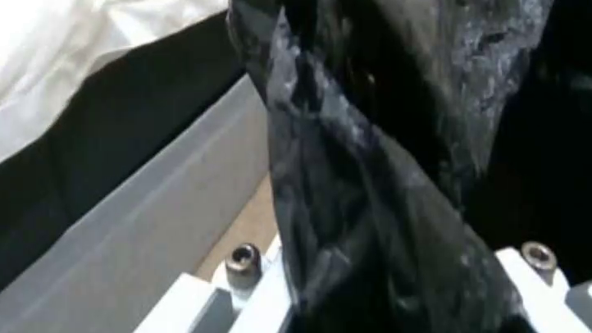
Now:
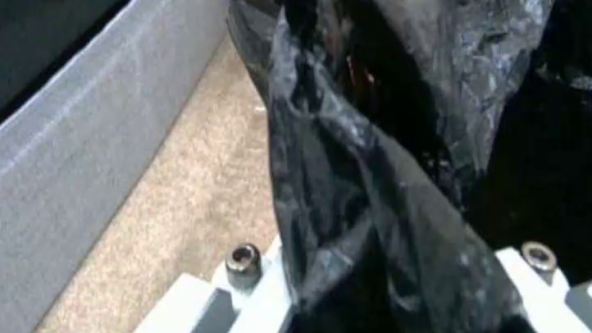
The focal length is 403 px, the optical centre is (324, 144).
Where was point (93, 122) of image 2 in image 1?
[229, 153]
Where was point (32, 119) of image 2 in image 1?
[197, 142]
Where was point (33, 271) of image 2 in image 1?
[182, 256]
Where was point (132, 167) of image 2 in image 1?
[244, 196]
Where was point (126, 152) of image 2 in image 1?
[243, 183]
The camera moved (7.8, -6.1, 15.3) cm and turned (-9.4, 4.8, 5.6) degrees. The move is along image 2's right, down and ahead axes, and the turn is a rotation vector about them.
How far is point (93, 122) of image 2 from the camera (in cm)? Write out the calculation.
In image 1: (229, 153)
Lens distortion: small
Without the rotation = (229, 153) rotated by (9.4, -4.8, -5.6) degrees = (190, 97)
Shift in x = 190 - 93 = 97 px
Pixels from centre = 190 - 324 = -134 px
Depth = (focal length * move right - pixels from centre * move ahead) / shift = (403 * 7.8 - (-134) * 15.3) / 97 = (3143.4 - (-2050.2)) / 97 = 5193.6 / 97 = 53.5 cm
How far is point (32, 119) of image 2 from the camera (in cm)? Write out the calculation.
In image 1: (197, 142)
Lens distortion: small
Without the rotation = (197, 142) rotated by (9.4, -4.8, -5.6) degrees = (154, 89)
Shift in x = 154 - 32 = 122 px
Pixels from centre = 154 - 324 = -170 px
Depth = (focal length * move right - pixels from centre * move ahead) / shift = (403 * 7.8 - (-170) * 15.3) / 122 = (3143.4 - (-2601)) / 122 = 5744.4 / 122 = 47.1 cm
